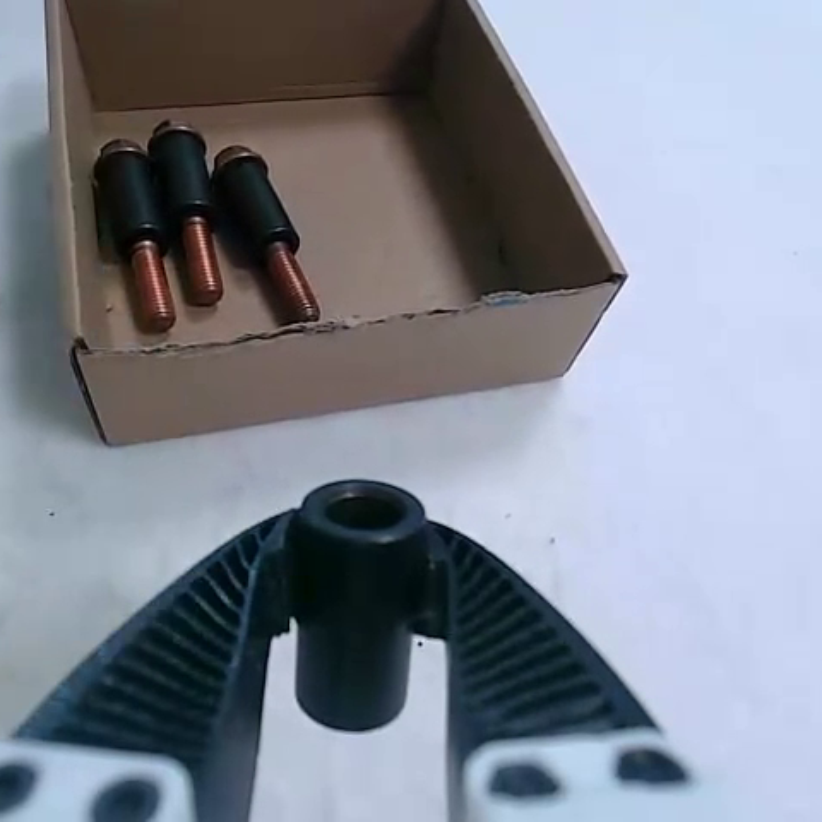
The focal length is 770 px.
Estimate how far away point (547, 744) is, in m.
0.08
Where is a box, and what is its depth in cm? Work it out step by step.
Location: (339, 367)
Edges: (57, 224), (578, 184)
Apparent span = sqrt((578 - 57)^2 + (224 - 184)^2) = 523 px
Actual span: about 15.0 cm
Distance from the camera = focal length * actual span / apparent span = 770 * 15.0 / 523 = 22.1 cm
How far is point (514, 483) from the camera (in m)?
0.24
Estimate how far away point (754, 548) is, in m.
0.23
